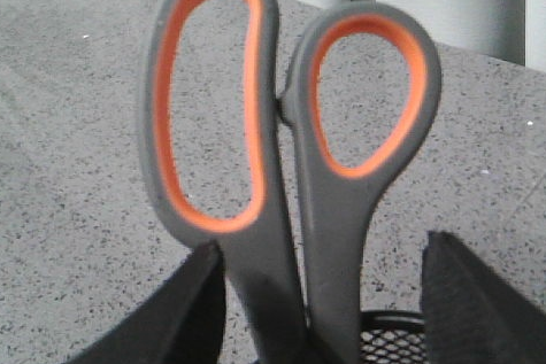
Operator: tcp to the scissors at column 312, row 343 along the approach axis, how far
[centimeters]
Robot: 0.7 centimeters.
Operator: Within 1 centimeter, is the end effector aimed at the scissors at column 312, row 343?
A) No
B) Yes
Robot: A)
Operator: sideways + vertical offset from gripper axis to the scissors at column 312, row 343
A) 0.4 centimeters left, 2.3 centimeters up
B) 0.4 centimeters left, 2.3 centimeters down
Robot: B)
